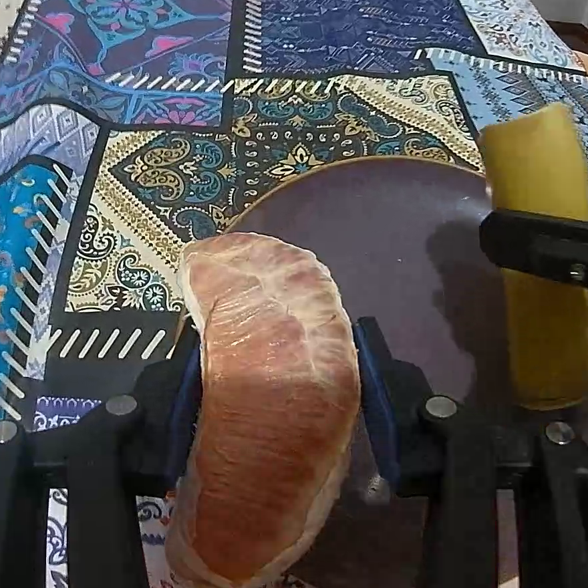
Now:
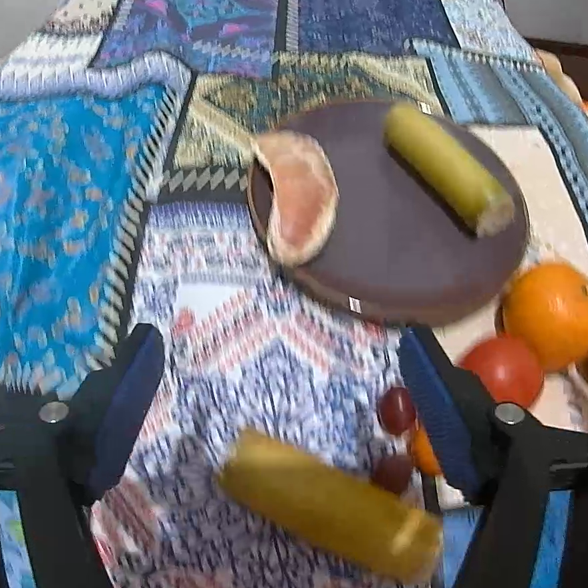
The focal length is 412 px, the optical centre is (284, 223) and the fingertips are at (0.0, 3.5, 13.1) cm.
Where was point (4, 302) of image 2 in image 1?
out of view
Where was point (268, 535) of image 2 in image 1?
out of view
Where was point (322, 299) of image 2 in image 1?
[316, 582]
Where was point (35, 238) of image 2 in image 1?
out of view
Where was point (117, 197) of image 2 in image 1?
out of view
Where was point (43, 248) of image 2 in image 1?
out of view
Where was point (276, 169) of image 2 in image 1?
[214, 338]
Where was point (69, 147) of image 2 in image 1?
out of view
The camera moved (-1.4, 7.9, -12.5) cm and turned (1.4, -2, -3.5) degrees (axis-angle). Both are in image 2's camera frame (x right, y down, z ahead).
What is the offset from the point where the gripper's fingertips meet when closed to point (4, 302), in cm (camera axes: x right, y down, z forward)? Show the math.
In image 1: out of view, so can't triangulate
Depth by eye ≈ 20.8 cm
Right of the camera ≈ -17.3 cm
Down from the camera ≈ 4.9 cm
Offset = (right, down, depth) − fingertips = (-17.3, 4.9, 20.8) − (0.0, 3.5, 13.1) = (-17.3, 1.4, 7.7) cm
Between the fingers? no
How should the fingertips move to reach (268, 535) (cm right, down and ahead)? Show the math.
In image 1: out of view, so can't triangulate
Depth by eye ≈ 15.0 cm
Right of the camera ≈ -0.7 cm
Down from the camera ≈ 14.4 cm
Offset = (right, down, depth) − fingertips = (-0.7, 14.4, 15.0) − (0.0, 3.5, 13.1) = (-0.7, 10.9, 1.9) cm
Between the fingers? no
